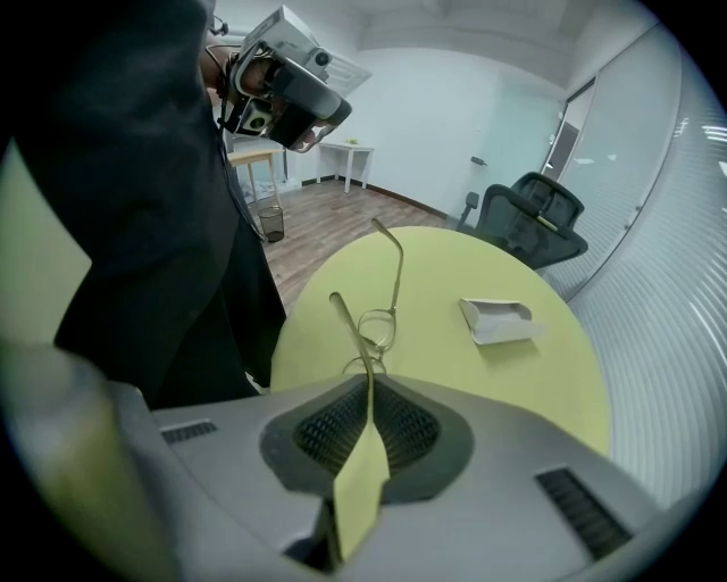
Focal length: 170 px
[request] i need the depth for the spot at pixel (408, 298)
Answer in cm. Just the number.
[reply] 28.9
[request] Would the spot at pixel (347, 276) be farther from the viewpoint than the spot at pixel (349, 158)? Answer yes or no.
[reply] No
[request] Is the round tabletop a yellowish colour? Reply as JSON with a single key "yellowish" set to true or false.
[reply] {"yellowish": true}
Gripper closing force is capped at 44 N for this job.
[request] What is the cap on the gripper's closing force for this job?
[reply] The gripper's closing force is capped at 44 N.
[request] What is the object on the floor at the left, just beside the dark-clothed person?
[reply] It is a dark mesh wastebasket.
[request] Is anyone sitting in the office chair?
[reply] No, the office chair is empty.
